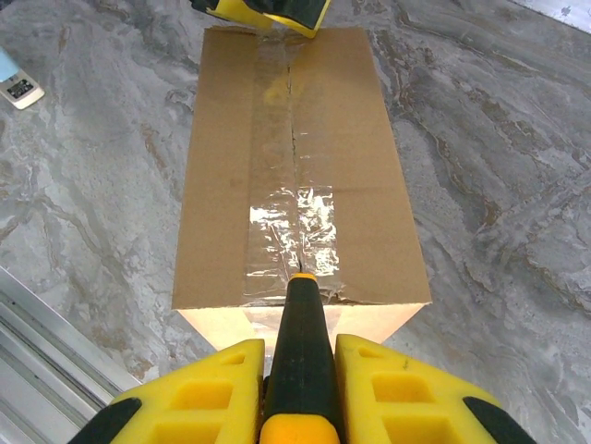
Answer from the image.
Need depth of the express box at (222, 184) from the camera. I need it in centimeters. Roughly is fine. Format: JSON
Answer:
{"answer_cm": 20}
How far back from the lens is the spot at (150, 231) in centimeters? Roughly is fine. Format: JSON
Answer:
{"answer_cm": 40}
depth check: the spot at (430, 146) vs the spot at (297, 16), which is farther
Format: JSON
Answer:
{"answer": "spot at (430, 146)"}
